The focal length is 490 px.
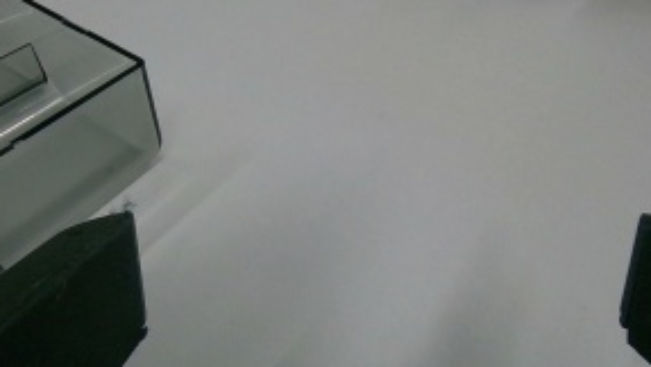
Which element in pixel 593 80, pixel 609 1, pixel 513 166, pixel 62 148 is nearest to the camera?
pixel 62 148

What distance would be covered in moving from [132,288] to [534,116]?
0.615 feet

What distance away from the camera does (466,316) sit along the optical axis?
15.3 cm

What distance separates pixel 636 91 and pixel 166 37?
0.22m

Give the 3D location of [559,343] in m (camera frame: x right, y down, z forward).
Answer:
(0.072, 0.049, 0.148)

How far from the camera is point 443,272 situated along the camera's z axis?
162mm

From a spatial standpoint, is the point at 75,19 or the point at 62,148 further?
the point at 75,19

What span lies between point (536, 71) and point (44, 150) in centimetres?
20.9

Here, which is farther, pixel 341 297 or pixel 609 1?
pixel 609 1

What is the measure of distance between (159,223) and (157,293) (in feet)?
0.09

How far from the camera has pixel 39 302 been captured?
6.2 centimetres

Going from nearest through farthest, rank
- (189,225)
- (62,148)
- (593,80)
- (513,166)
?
(62,148) → (189,225) → (513,166) → (593,80)

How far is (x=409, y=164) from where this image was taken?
0.19 m

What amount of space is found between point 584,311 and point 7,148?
17.3 cm

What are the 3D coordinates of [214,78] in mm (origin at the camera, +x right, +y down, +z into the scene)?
(-49, -46, 219)

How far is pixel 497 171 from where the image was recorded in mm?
193

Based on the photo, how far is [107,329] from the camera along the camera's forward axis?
76 millimetres

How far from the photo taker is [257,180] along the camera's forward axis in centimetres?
18.4

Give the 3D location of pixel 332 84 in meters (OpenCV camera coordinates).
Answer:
(0.003, -0.044, 0.220)

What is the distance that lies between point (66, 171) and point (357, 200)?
0.309ft

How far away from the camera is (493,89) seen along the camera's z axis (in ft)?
0.74

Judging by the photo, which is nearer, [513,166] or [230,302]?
[230,302]

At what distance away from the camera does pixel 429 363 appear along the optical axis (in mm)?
142
